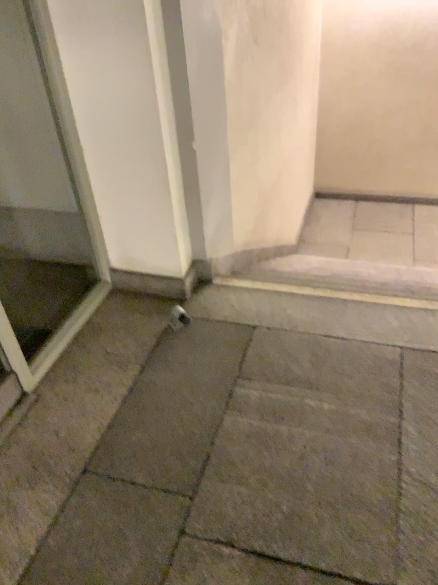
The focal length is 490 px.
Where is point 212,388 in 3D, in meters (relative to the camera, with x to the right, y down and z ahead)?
(-0.02, 0.37, 1.76)

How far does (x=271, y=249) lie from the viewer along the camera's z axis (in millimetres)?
3830

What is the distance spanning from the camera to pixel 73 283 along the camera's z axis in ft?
7.82

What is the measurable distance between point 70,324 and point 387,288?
1.61 metres

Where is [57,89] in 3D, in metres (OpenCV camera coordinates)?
(-0.58, -0.71, 1.77)

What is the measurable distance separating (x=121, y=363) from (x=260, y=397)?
1.86 feet

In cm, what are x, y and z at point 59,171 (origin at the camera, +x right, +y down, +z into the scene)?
(-70, -51, 216)

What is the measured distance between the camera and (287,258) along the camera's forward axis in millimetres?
3561

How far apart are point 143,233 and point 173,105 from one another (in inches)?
20.8

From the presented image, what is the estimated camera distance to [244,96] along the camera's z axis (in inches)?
112

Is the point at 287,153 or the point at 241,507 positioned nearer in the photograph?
the point at 241,507

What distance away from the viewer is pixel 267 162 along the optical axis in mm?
3498

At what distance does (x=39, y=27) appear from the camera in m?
1.63

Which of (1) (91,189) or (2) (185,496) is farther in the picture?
(1) (91,189)

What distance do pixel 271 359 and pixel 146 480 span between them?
65 centimetres

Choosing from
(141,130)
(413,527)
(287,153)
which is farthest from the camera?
(287,153)

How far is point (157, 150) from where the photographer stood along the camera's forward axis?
5.90 ft

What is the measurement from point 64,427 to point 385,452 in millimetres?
1049

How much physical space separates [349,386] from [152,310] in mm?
904

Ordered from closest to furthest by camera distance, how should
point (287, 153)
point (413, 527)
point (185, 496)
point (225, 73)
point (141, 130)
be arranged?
point (413, 527) → point (185, 496) → point (141, 130) → point (225, 73) → point (287, 153)

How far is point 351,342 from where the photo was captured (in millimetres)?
1893

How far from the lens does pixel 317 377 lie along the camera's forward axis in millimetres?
1765

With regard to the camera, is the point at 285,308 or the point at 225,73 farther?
the point at 225,73
